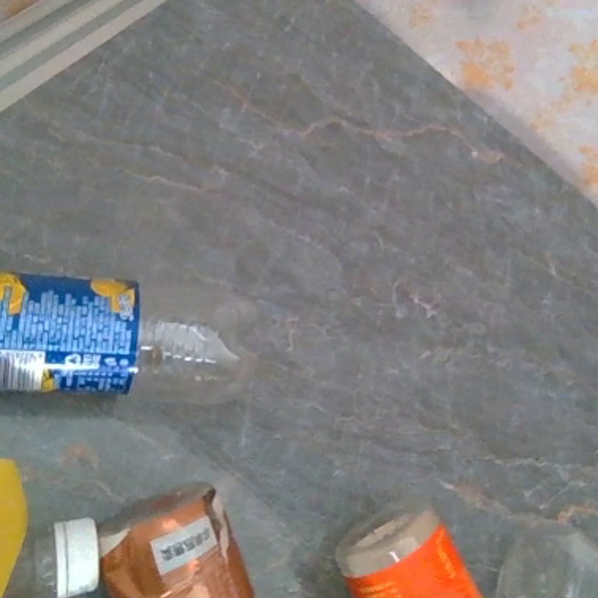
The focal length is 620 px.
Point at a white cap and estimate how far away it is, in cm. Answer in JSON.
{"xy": [78, 559], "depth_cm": 25.6}
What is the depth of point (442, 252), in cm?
47.4
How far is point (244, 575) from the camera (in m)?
0.280
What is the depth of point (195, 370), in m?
0.312
